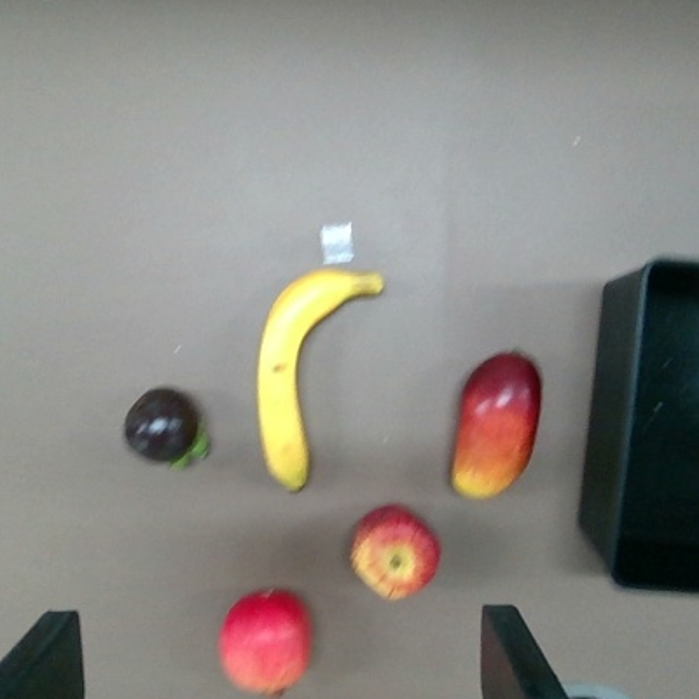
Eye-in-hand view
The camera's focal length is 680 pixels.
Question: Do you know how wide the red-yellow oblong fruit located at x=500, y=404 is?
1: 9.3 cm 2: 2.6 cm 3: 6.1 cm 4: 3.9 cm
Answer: 3

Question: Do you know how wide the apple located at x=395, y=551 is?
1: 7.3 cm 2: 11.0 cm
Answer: 1

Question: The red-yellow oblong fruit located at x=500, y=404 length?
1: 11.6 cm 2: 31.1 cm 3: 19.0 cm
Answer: 1

